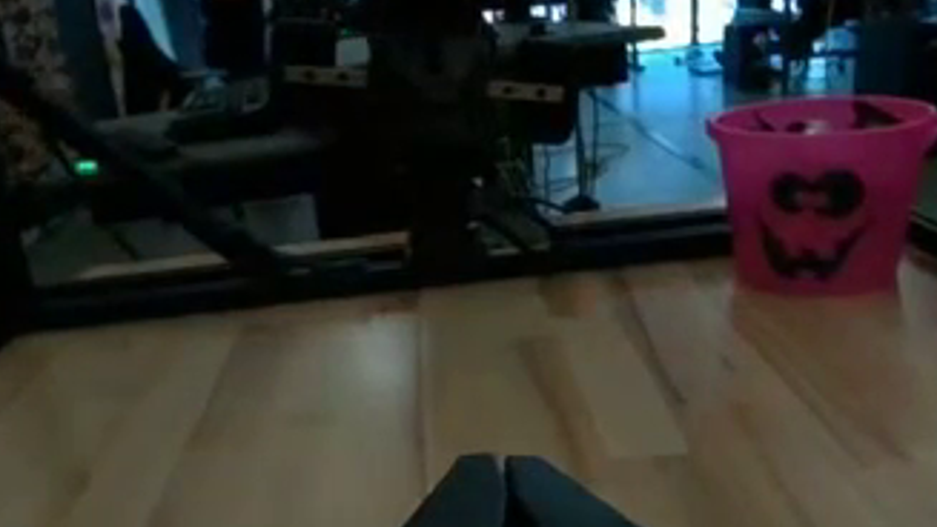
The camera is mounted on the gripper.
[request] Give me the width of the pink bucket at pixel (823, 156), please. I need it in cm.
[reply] 11.9
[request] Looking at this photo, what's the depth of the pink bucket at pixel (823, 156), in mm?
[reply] 601
